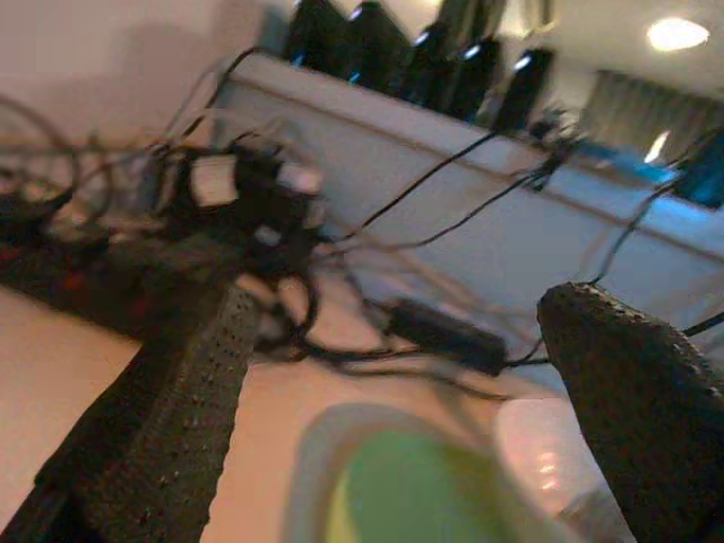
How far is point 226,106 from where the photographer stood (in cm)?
61.7

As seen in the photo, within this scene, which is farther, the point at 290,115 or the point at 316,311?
the point at 290,115

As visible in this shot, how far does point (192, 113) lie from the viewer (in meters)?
0.594

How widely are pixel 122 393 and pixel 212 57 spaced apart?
633 millimetres

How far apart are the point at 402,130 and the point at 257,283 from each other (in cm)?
23.9

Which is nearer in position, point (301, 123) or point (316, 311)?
point (316, 311)

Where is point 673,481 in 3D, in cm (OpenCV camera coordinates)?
(4.3, 2.8, 6.3)

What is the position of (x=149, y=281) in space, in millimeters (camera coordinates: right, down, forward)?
(-140, 2, 303)

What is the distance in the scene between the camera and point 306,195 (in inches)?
20.33

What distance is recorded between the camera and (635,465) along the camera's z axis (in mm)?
70

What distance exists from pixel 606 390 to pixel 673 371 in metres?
0.013

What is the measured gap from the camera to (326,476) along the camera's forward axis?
0.900ft

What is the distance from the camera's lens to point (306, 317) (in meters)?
0.378

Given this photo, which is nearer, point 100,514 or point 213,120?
point 100,514

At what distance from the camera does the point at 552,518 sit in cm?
20.6

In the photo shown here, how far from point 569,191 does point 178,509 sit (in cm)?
47.6

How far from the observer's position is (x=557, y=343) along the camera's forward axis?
0.095 metres

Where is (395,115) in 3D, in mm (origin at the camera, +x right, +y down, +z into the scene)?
(37, -186, 526)

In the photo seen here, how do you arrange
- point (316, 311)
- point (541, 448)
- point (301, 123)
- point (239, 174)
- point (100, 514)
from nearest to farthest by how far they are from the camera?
1. point (100, 514)
2. point (541, 448)
3. point (316, 311)
4. point (239, 174)
5. point (301, 123)

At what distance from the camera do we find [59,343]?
307 mm

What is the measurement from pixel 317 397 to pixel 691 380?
12.24 inches

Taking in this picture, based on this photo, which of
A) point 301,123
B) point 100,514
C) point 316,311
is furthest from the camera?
point 301,123

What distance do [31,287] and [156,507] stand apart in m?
0.341
